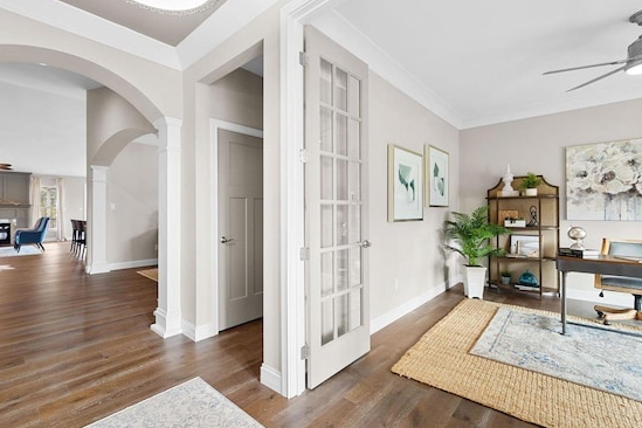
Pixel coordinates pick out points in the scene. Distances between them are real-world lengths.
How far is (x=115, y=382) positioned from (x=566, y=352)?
349 cm

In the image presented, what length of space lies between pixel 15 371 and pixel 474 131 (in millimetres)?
6089

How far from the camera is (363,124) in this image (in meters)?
2.50

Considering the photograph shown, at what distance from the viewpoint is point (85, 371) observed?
7.20 feet

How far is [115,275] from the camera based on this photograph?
5342mm

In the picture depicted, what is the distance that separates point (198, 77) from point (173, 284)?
6.43 feet

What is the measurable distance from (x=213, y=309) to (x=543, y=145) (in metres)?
4.94

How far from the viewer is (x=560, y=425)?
1.80 meters

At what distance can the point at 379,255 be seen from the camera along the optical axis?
3.14 meters

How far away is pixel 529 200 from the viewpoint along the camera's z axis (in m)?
4.69

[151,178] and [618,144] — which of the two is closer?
[618,144]

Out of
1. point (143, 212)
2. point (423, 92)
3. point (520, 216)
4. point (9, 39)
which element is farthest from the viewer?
point (143, 212)

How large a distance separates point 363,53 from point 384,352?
268 centimetres

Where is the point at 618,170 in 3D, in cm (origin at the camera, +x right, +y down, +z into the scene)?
(374, -56, 409)

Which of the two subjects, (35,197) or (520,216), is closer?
(520,216)

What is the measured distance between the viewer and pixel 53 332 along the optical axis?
9.27ft

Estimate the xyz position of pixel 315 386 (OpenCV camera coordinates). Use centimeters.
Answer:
(-5, 115, 207)

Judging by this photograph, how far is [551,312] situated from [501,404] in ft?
7.41

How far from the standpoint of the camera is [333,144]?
88.2 inches

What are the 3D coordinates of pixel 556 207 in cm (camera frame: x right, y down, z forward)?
(329, -10, 451)

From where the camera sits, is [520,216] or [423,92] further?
[520,216]

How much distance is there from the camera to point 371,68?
297 cm

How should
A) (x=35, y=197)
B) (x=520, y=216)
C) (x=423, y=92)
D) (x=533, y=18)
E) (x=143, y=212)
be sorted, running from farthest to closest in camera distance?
(x=35, y=197)
(x=143, y=212)
(x=520, y=216)
(x=423, y=92)
(x=533, y=18)
